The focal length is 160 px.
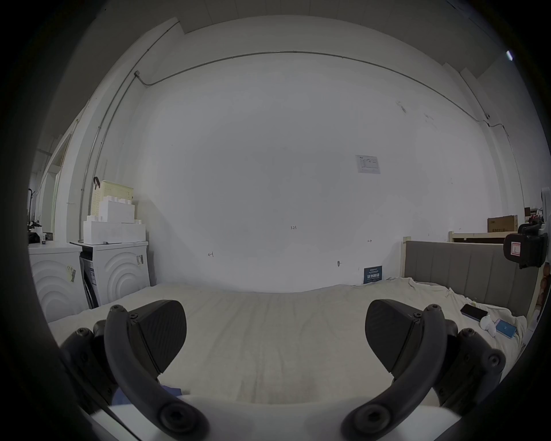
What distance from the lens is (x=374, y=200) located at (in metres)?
1.173

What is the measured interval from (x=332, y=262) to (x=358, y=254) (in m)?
0.220

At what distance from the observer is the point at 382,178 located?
3.876 feet

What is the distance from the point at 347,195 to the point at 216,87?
1.757 metres

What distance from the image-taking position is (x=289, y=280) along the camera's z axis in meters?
1.153

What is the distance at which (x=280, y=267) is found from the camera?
1.165 metres

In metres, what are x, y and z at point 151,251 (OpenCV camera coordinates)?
(-1.168, 0.285, 1.223)

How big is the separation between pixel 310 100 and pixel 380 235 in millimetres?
1375

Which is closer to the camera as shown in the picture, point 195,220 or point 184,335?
point 184,335

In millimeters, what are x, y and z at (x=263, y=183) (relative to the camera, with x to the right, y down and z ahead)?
(-95, -290, 1219)

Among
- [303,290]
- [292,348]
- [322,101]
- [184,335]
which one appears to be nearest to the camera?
[184,335]

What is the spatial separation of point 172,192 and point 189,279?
776mm

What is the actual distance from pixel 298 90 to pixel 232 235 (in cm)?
150.8

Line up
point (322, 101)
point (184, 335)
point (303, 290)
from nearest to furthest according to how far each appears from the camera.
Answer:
1. point (184, 335)
2. point (303, 290)
3. point (322, 101)

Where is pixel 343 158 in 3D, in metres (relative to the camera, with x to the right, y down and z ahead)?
(0.555, -0.517, 1.207)

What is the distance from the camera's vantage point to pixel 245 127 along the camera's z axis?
125.9cm

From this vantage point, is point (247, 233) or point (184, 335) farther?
point (247, 233)

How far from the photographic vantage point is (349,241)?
1.160m

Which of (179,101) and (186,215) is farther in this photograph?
(179,101)

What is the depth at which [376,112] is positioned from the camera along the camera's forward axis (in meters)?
1.222

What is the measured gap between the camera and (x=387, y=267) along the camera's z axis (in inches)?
44.30

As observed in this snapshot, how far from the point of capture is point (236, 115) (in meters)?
1.272

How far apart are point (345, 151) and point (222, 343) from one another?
1.500 m
